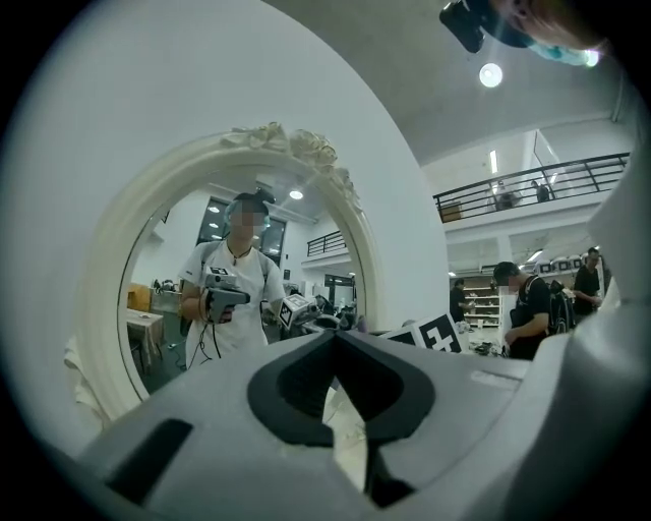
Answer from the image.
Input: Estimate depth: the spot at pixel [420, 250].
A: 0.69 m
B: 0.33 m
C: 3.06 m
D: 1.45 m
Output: A: 0.69 m
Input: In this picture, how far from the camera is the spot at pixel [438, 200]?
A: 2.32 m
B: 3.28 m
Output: B: 3.28 m
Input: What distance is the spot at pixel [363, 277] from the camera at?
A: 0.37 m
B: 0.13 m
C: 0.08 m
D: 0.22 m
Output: A: 0.37 m
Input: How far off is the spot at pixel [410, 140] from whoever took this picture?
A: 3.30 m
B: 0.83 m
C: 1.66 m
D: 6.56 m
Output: A: 3.30 m
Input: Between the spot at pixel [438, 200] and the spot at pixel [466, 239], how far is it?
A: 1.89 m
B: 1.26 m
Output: B: 1.26 m
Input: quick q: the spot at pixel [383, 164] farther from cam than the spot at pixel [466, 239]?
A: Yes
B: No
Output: B: No
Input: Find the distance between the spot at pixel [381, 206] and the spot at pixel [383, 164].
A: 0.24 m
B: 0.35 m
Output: A: 0.24 m
